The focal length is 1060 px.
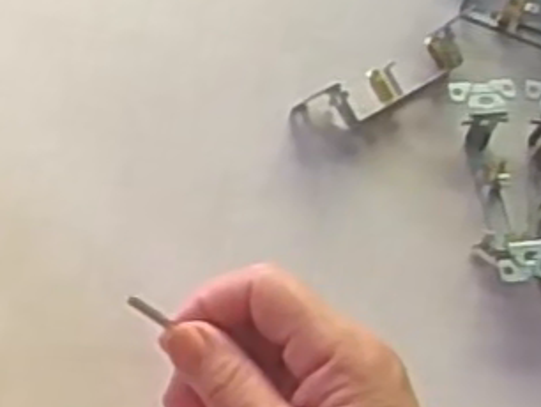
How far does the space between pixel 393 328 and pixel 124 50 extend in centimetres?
19.4

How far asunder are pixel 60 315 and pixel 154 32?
0.161m

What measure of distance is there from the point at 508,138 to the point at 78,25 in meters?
0.225

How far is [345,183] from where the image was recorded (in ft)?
1.686

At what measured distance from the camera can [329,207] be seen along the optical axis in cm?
50.8

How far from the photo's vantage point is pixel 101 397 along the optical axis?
0.445m

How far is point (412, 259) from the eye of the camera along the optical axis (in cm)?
49.8

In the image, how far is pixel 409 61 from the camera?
53.1 centimetres

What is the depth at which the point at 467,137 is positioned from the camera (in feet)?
1.728

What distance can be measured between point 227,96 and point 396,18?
0.098m

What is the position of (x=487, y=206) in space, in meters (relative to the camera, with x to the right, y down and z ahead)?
(0.105, 0.001, 0.513)

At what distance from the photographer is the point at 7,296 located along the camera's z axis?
0.469m

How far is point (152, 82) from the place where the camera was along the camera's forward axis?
0.529 metres

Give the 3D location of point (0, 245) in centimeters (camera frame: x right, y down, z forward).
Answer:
(-12.2, 1.9, 48.2)

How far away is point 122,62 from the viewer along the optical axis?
0.533 meters

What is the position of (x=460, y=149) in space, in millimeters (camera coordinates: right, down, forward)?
(94, -27, 522)
